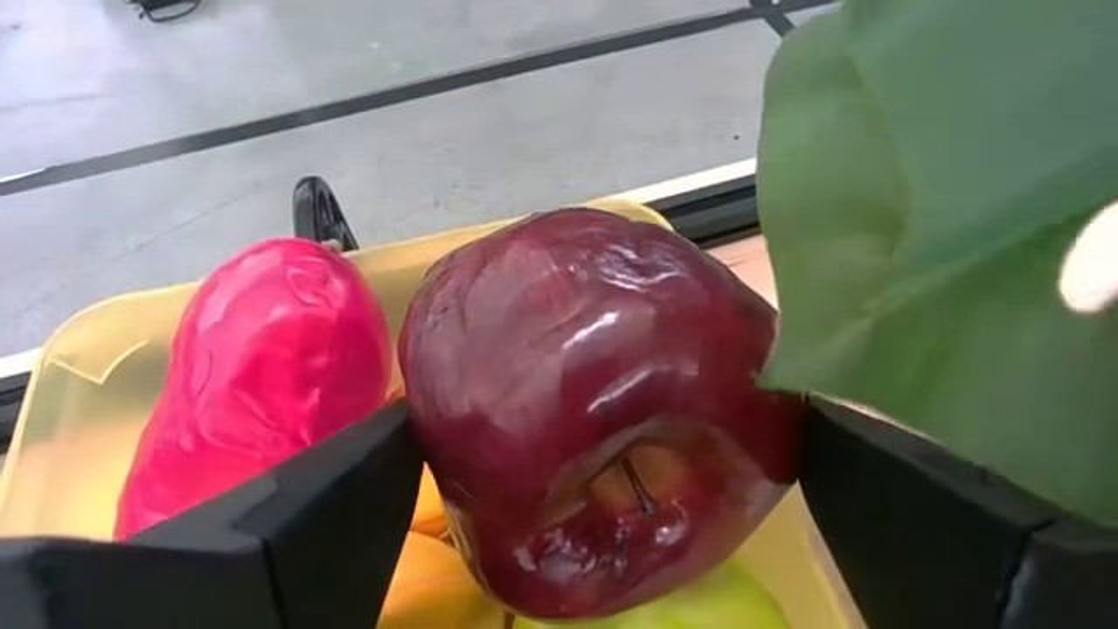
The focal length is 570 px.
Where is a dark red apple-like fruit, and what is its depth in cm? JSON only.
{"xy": [612, 444], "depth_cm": 8.1}
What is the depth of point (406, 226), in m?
1.427
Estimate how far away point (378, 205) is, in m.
1.472
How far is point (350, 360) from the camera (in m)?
0.143
